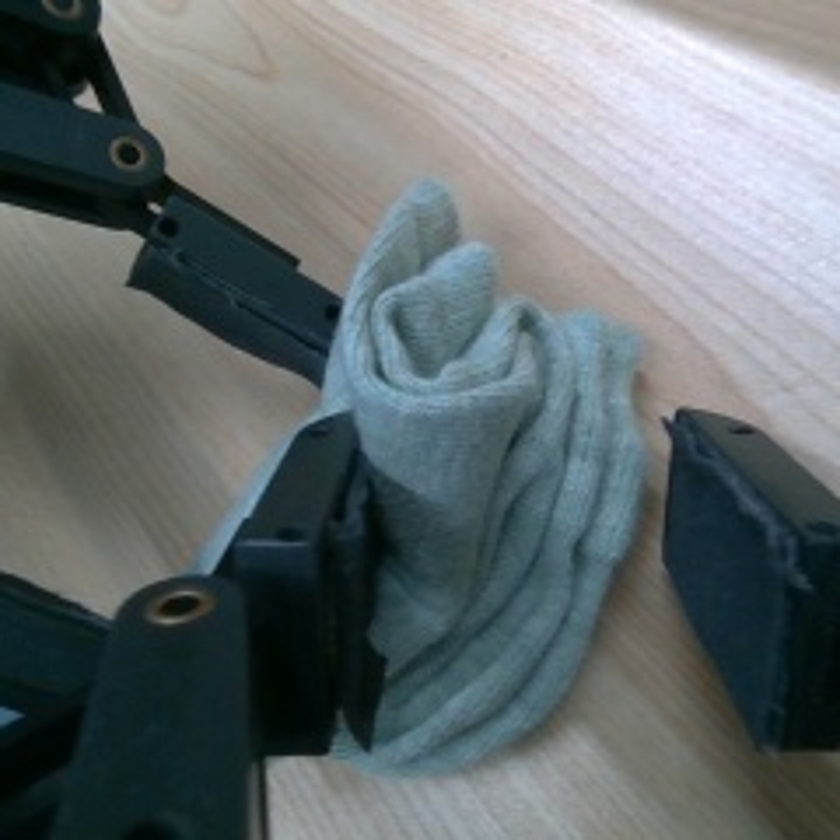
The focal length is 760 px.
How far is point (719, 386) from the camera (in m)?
0.114
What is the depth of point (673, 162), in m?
0.129
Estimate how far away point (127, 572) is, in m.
0.152
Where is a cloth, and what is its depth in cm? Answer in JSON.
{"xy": [481, 383], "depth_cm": 9.1}
